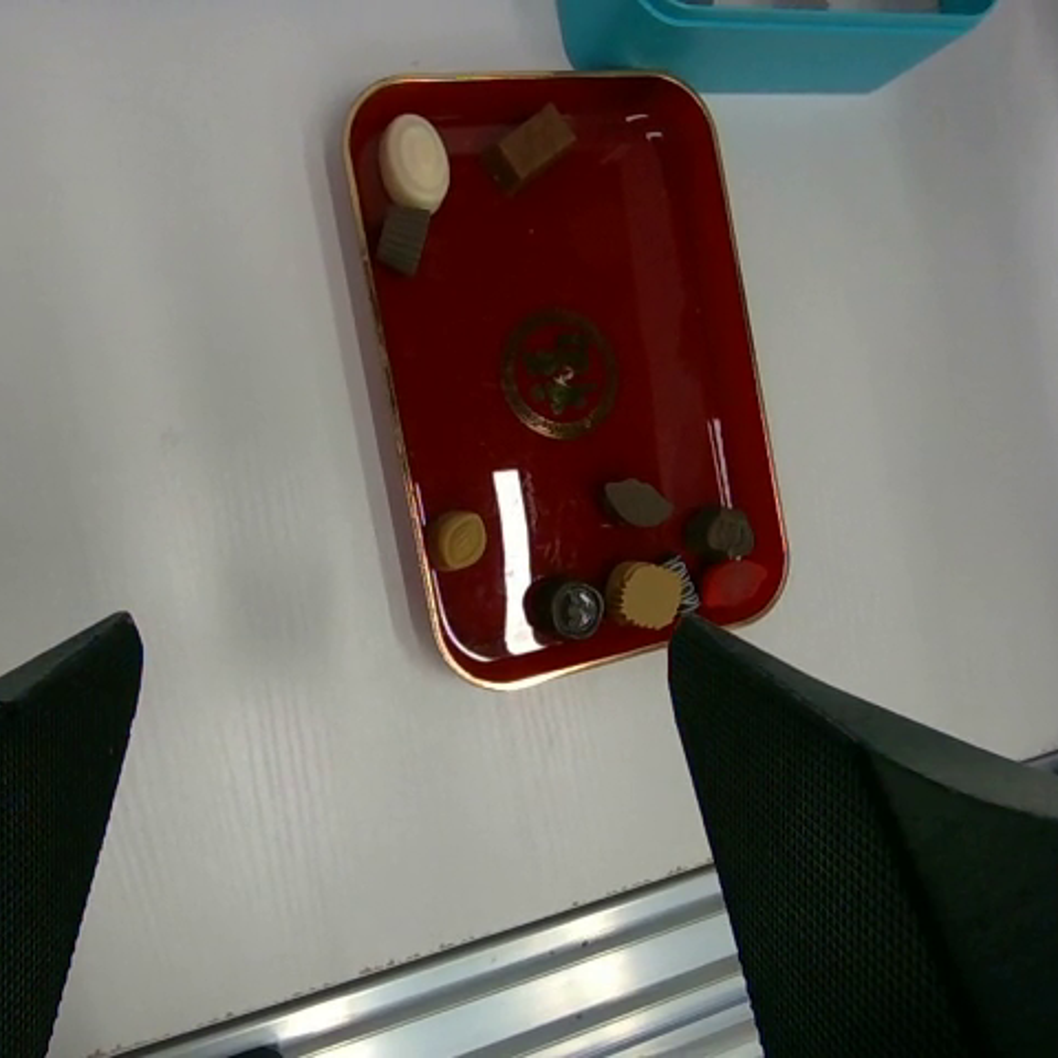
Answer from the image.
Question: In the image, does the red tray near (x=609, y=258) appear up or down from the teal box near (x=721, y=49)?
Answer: down

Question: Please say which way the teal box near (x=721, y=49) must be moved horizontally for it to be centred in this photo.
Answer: left

